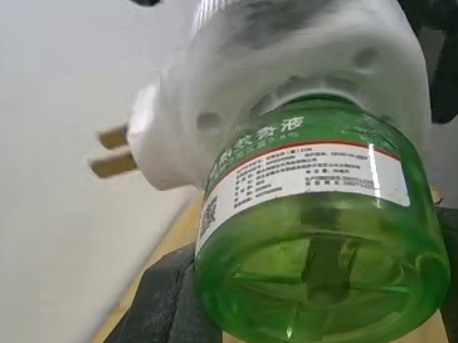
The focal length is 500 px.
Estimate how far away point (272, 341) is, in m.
0.093
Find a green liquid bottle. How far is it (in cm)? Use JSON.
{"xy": [301, 287], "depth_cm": 8.3}
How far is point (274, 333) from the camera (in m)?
0.091
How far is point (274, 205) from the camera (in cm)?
7.4
